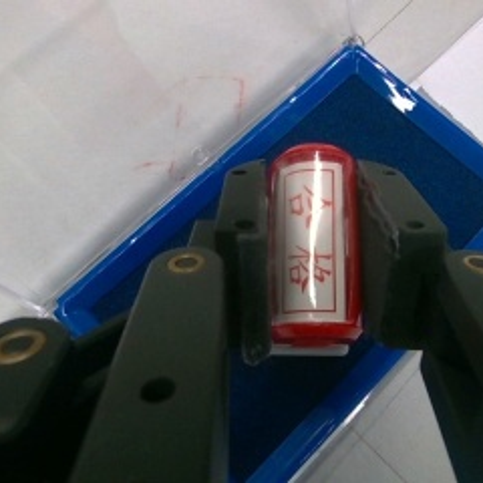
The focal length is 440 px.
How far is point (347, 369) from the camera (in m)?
0.124
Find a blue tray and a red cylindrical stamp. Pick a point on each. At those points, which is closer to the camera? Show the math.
Blue tray: at (355, 109), depth ~ 14.6 cm
Red cylindrical stamp: at (312, 170), depth ~ 10.7 cm
Comparison: 10.7 < 14.6
Answer: red cylindrical stamp
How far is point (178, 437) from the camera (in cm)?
4.8
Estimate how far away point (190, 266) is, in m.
0.082
